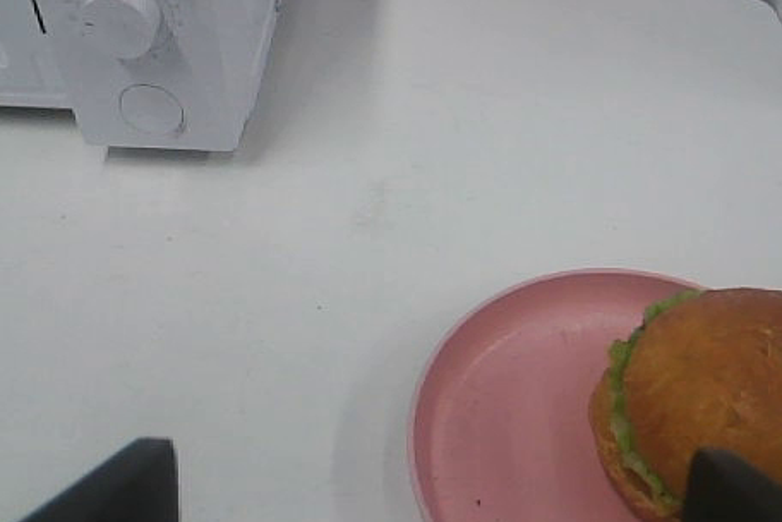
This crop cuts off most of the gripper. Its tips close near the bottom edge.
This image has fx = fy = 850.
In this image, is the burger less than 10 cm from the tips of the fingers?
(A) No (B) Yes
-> A
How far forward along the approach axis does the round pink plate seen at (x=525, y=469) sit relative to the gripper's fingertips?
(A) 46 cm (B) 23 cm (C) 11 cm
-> B
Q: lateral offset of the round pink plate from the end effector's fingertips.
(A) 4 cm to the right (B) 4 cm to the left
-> A
